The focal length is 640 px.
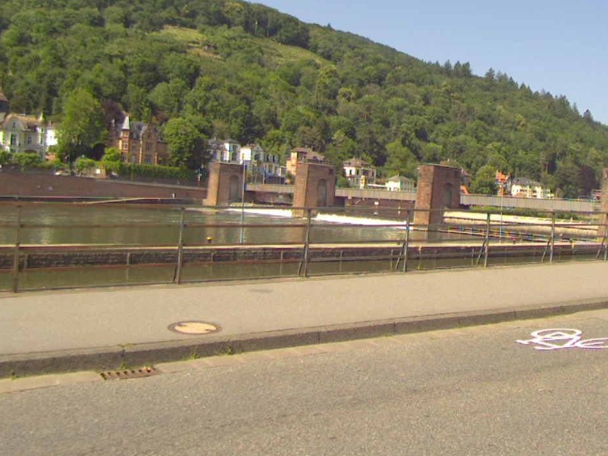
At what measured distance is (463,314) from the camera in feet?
25.9

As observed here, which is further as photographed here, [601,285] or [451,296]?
[601,285]

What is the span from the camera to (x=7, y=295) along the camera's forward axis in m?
7.59

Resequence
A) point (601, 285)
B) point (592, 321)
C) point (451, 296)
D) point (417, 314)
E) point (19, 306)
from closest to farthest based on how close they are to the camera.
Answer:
point (19, 306) → point (417, 314) → point (592, 321) → point (451, 296) → point (601, 285)

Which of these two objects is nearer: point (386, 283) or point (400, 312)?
point (400, 312)

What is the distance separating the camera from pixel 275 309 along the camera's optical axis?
7462 millimetres

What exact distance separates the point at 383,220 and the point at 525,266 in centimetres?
297

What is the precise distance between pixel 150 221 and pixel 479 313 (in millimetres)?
4470

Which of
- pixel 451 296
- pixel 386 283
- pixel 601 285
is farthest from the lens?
pixel 601 285

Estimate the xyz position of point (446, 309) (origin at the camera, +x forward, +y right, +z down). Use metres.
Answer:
(7.97, 1.80, 0.98)

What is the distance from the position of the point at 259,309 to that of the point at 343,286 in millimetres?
1593

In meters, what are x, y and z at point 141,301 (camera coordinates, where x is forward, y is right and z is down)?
(7.48, -1.82, 0.80)

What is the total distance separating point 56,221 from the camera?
26.6 feet

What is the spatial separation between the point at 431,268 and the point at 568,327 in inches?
125

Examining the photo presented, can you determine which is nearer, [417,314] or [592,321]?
[417,314]

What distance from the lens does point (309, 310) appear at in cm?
749

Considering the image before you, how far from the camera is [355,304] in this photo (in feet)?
25.8

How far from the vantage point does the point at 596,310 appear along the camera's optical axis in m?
8.79

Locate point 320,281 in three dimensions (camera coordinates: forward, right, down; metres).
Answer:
(9.25, 0.25, 0.73)

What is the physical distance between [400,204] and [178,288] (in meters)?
4.19

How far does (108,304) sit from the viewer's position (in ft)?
24.2

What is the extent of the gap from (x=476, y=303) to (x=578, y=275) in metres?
3.70

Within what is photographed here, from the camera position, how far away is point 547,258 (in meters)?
12.9
